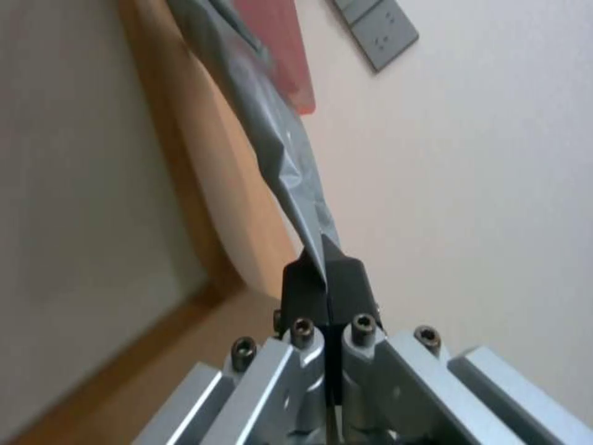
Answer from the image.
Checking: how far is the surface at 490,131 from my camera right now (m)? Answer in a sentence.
From the lens, the surface at 490,131 is about 0.467m away.
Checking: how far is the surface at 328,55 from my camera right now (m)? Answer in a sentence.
From the lens, the surface at 328,55 is about 0.554m away.
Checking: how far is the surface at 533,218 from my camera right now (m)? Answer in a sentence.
From the lens, the surface at 533,218 is about 0.432m away.
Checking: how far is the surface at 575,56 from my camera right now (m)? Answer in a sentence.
From the lens, the surface at 575,56 is about 0.459m away.
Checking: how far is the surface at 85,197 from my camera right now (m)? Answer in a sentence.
From the lens, the surface at 85,197 is about 0.184m away.
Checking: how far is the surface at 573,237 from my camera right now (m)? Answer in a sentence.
From the lens, the surface at 573,237 is about 0.417m away.
